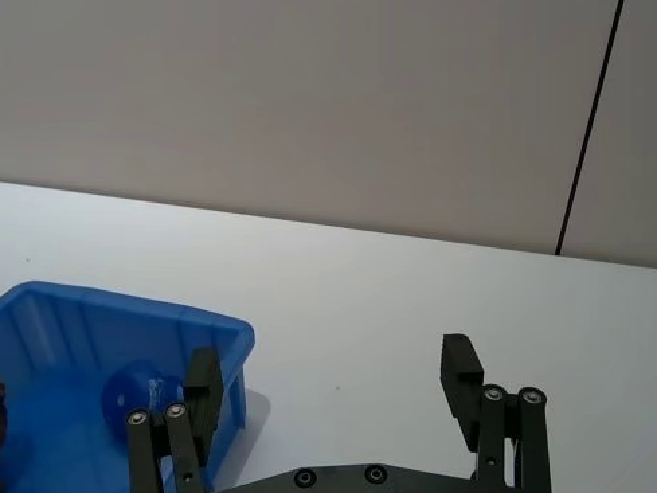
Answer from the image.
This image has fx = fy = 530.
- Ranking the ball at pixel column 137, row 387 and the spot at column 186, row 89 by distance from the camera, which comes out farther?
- the spot at column 186, row 89
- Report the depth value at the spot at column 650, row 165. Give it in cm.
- 46.8 centimetres
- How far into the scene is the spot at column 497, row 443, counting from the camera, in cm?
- 14.4 centimetres
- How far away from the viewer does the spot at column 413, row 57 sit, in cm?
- 46.4 centimetres
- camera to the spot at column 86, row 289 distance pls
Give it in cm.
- 35.7 centimetres
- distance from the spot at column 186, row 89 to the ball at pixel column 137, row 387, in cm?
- 32.5 centimetres
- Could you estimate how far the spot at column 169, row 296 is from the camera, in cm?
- 47.1 centimetres
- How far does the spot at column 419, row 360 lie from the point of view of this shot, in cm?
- 41.0 centimetres
